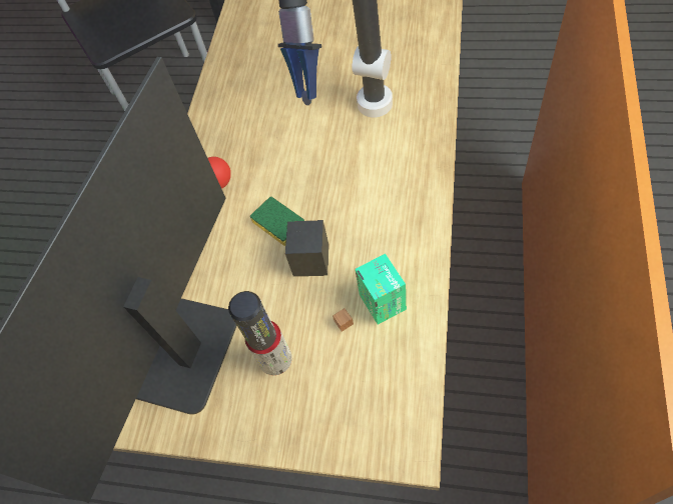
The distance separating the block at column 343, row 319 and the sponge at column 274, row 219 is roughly 28.5 centimetres.
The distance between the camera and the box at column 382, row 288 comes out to 112.4 centimetres.
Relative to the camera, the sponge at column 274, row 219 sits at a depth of 133.3 centimetres.
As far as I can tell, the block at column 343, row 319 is 119.4 centimetres from the camera.
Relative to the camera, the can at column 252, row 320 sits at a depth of 97.3 centimetres.
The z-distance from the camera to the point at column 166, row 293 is 110.2 centimetres.
